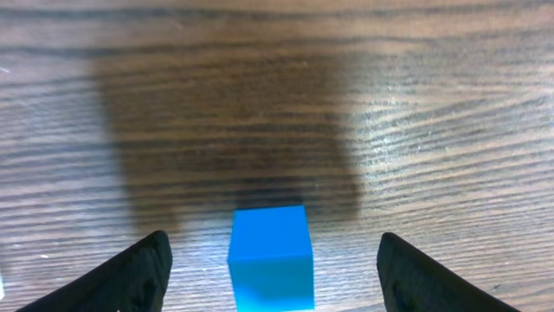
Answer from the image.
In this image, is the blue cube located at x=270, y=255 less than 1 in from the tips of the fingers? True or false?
True.

